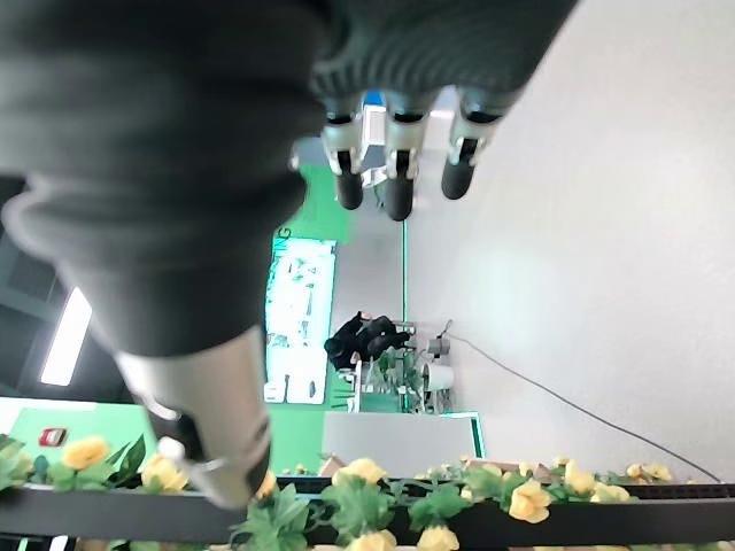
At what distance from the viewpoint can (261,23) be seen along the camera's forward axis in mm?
46

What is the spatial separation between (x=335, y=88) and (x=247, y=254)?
0.048m

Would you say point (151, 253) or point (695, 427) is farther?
point (695, 427)

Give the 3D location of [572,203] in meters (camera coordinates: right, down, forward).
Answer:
(0.733, -0.296, 1.201)

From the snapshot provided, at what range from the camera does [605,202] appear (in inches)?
41.69

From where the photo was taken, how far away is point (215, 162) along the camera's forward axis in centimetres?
5.1

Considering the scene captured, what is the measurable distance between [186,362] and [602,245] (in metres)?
1.263

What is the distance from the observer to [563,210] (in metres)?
1.246

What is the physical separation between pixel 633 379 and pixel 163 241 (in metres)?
1.161

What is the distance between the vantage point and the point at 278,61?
0.163ft

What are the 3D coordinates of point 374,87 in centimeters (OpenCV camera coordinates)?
(0.6, -4.6, 8.1)

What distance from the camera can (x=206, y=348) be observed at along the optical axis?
0.219 feet

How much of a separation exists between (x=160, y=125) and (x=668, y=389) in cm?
110.6

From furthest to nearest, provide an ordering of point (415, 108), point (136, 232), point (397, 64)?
point (415, 108) → point (397, 64) → point (136, 232)

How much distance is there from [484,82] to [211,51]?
6.4 cm

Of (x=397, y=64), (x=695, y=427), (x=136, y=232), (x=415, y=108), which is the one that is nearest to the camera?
(x=136, y=232)

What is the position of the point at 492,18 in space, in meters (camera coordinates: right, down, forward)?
(0.026, -0.051, 0.068)

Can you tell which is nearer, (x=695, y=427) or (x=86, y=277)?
(x=86, y=277)

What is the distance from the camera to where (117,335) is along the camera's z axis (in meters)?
0.064

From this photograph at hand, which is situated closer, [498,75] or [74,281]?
[74,281]

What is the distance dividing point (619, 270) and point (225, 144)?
1.202 meters

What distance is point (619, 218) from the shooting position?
100.5 cm

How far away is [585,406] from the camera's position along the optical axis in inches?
42.08
